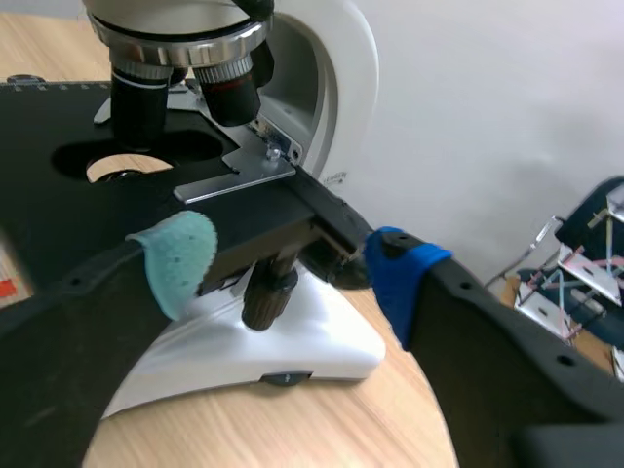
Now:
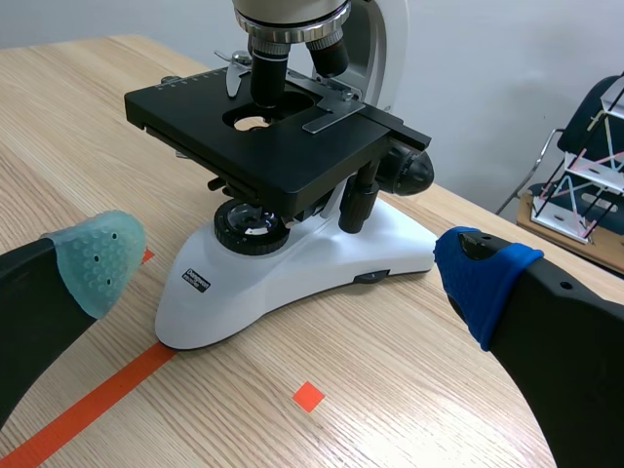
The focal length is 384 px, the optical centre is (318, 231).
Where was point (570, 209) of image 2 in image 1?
[557, 304]
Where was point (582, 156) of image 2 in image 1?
[578, 252]
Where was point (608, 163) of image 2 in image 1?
[605, 266]
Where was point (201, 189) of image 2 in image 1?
hidden
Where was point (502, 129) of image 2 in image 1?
[501, 204]
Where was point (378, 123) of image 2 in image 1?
[303, 201]
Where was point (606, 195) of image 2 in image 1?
[598, 298]
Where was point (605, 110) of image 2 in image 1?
[610, 211]
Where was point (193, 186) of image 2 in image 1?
hidden
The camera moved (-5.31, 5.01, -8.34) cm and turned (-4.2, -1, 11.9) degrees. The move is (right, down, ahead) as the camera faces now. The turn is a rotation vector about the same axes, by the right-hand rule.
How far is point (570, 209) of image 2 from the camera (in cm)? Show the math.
In image 1: (557, 304)
Lens distortion: small
Corrected for the turn = (557, 304) rotated by (4.2, 1, -11.9) degrees = (572, 225)
Disparity in y = 225 − 209 = 16 px
Pixels from centre = 225 − 231 = -6 px
Depth = (focal length × move down − pixels from centre × move ahead) ÷ disparity = (384 × 5.01 − (-6) × (-8.34)) ÷ 16 = (1923.84 − 50.04) ÷ 16 = 1873.8 ÷ 16 = 117.1 cm
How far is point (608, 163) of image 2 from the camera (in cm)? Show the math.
In image 1: (605, 266)
Lens distortion: too large to triangulate
Depth ≈ 103.9 cm
